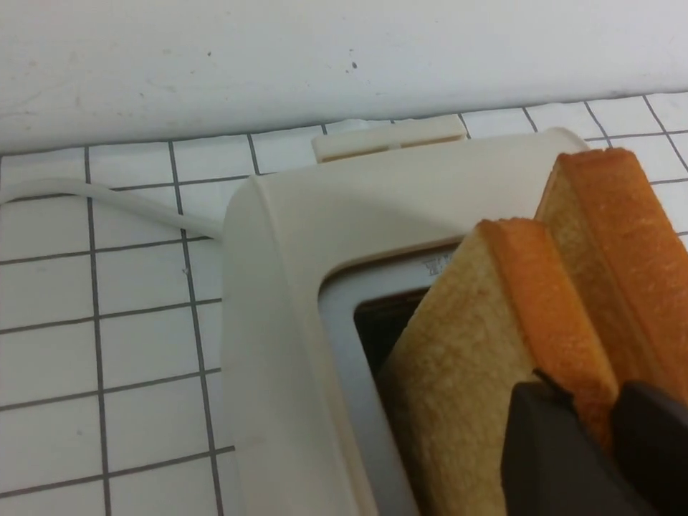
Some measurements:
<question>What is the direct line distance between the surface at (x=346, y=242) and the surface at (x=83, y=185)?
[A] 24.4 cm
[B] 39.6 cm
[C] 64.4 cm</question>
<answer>A</answer>
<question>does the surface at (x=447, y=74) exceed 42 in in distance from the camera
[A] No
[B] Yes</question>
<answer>A</answer>
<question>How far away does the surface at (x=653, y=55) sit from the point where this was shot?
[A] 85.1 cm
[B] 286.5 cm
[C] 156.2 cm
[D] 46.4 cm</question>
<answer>D</answer>
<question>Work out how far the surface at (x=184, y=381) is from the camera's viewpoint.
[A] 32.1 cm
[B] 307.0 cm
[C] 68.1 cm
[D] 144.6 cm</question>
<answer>A</answer>
